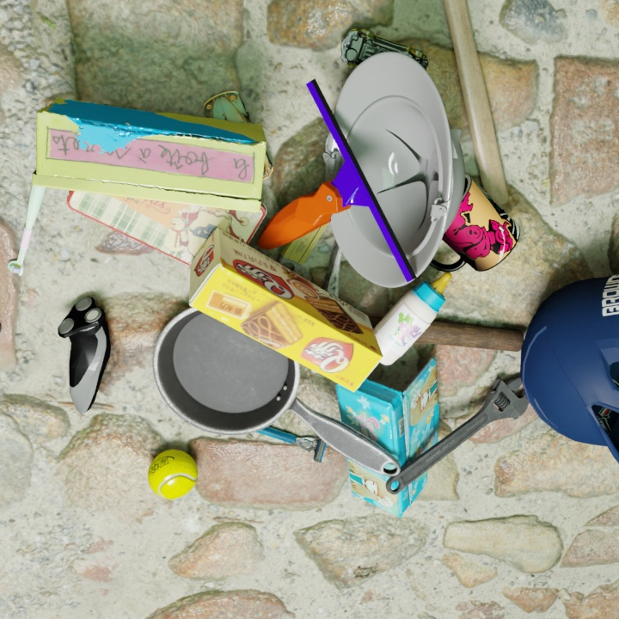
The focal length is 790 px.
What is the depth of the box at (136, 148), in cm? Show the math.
Endpoints: (35, 139), (269, 167)
Actual size ≈ 24.6 cm
Apparent size = √((269 - 35)² + (167 - 139)²) = 236 px
Distance = focal length · actual size / apparent size = 790 · 24.6 / 236 = 82.3 cm
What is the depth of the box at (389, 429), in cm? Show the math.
Endpoints: (433, 359), (396, 516)
Actual size ≈ 23.0 cm
Apparent size = √((433 - 396)² + (516 - 359)²) = 161 px
Distance = focal length · actual size / apparent size = 790 · 23.0 / 161 = 112.9 cm
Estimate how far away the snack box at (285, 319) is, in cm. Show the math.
Endpoints: (193, 259), (374, 368)
Actual size ≈ 25.3 cm
Apparent size = √((374 - 193)² + (368 - 259)²) = 211 px
Distance = focal length · actual size / apparent size = 790 · 25.3 / 211 = 94.7 cm
